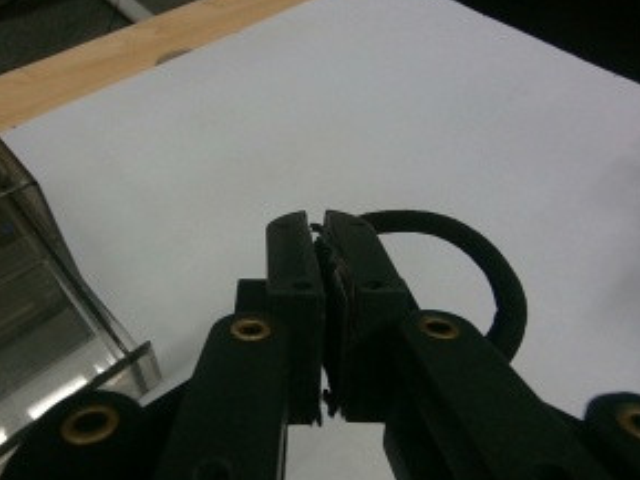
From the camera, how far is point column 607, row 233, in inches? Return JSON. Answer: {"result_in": 12.3}
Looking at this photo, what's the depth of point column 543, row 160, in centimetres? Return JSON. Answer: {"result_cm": 34.9}
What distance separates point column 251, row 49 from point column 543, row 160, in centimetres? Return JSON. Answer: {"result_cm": 24.1}
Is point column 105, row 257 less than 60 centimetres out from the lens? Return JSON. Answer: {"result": true}
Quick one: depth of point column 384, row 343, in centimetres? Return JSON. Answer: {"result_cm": 8.1}
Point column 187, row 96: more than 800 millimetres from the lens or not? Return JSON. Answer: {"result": false}
